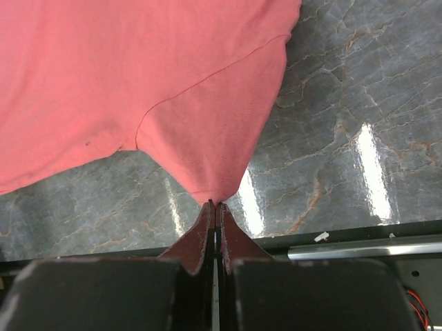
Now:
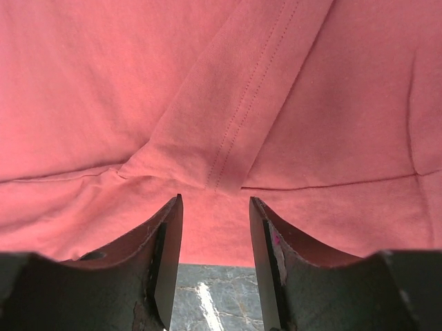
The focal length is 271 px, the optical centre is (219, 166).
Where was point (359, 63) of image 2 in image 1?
out of view
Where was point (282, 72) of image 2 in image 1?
out of view
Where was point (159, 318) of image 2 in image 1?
on the gripper
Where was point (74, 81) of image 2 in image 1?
out of view
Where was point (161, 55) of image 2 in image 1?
out of view
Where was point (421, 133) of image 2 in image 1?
out of view
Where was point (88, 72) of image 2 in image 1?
out of view
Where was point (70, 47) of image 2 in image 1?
out of view
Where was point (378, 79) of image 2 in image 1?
out of view
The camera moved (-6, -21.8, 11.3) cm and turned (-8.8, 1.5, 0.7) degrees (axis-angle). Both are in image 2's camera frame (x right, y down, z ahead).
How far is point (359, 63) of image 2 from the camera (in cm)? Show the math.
Match in image 1: out of view, so can't triangulate
Estimated depth: about 14.0 cm
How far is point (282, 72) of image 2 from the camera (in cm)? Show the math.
Match in image 1: out of view, so can't triangulate
Estimated depth: about 15.5 cm
